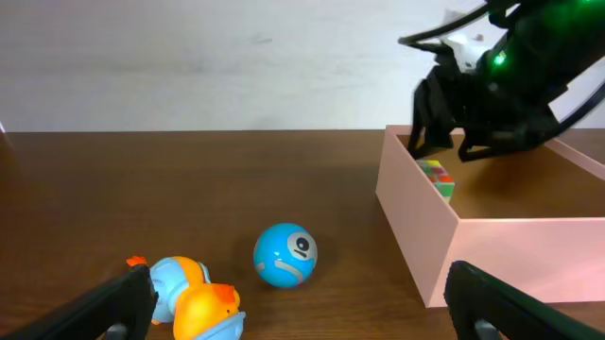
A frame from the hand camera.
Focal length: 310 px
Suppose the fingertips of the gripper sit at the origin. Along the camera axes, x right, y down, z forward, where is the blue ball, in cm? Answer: (-1.5, 3.3, 16.5)
